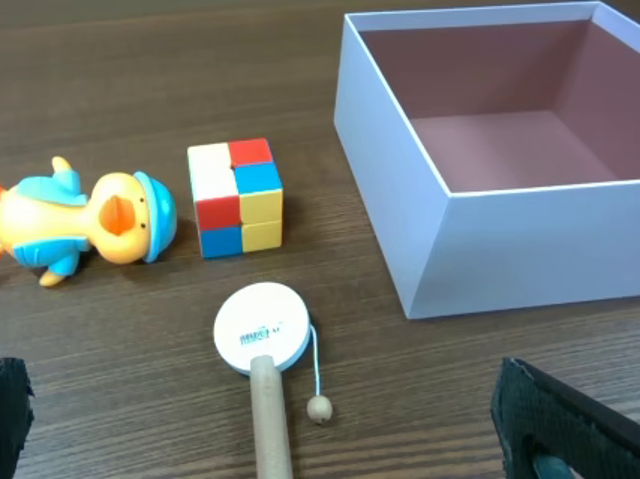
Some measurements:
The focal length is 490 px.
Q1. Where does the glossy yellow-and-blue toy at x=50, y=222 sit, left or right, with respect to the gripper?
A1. Pretty sure it's left.

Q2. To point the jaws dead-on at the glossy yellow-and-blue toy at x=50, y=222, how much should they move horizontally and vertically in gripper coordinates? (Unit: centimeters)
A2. It's 11.6 cm to the left and 5.0 cm down.

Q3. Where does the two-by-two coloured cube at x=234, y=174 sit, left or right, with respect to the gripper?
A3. Pretty sure it's left.

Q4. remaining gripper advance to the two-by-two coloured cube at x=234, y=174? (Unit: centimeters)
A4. 19.1 cm along the approach axis.

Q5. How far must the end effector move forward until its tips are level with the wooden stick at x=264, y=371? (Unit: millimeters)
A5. Approx. 102 mm.

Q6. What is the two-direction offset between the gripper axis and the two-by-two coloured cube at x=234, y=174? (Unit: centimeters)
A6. In the tool frame, pointing the fingers straight at the two-by-two coloured cube at x=234, y=174 calls for a shift of 1.6 cm to the left and 3.2 cm down.

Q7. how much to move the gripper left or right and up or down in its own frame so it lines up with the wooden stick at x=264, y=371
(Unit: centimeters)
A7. Aligning the claw with the wooden stick at x=264, y=371 in the tool frame takes 0.1 cm to the right and 9.7 cm down.

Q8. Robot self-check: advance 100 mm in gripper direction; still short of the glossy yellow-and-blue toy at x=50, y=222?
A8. Yes.

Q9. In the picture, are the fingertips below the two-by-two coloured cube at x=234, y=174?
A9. Yes.

